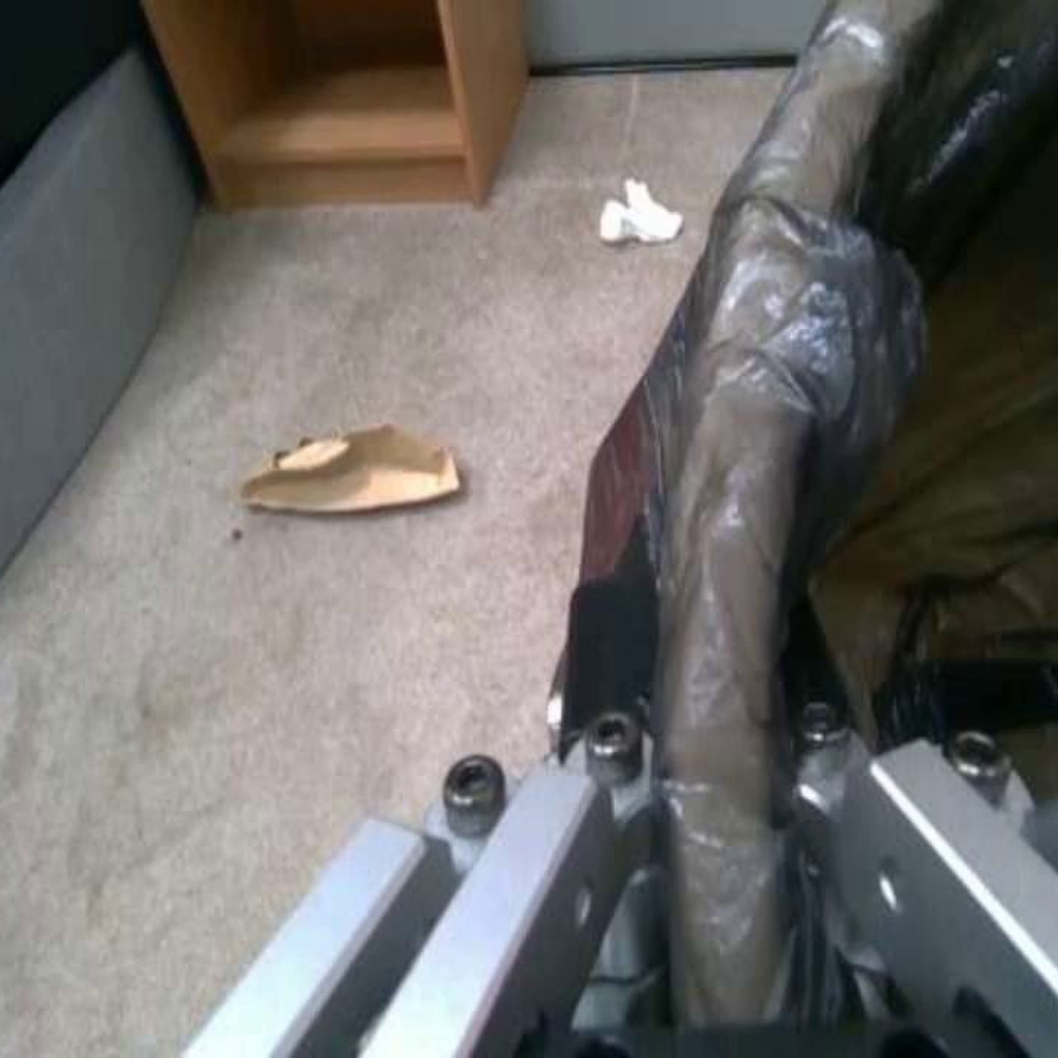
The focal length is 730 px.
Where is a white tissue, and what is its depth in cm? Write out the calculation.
Position in the image: (641, 218)
Opposite edges: (601, 212), (678, 212)
Apparent span = 678 − 601 = 77 px
Actual span ≈ 10.2 cm
Depth = focal length × actual span / apparent span = 730 × 10.2 / 77 = 96.7 cm
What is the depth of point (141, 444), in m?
0.835
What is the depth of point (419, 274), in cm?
96.2
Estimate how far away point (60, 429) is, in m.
0.794
